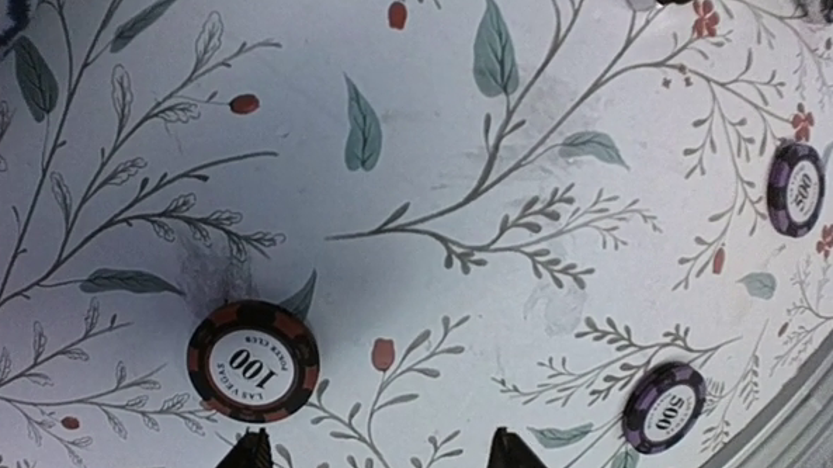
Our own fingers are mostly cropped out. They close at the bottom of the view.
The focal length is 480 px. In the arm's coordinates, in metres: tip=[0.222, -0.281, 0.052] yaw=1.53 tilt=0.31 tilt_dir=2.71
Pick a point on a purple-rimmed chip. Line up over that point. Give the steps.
Purple-rimmed chip: pixel (666, 402)
Where the gripper would land: (361, 355)
Error right in the picture ≈ 0.117 m
Error up in the picture ≈ -0.032 m
Picture right, in the arm's axes = (cos(yaw), sin(yaw)) = (cos(1.53), sin(1.53)) = (0.041, 0.999)
Picture up, in the arm's axes = (-sin(yaw), cos(yaw)) = (-0.999, 0.041)
Move = error right × picture right + error up × picture up = 0.117 × (0.041, 0.999) + (-0.032) × (-0.999, 0.041) = (0.037, 0.116) m
Goal = tip + move = (0.222, -0.281) + (0.037, 0.116) = (0.259, -0.165) m
Distance to move = √(0.037² + 0.116²) = 0.122 m
Lined up before the move (within 0.02 m)? 0.122 ≥ 0.02, so no
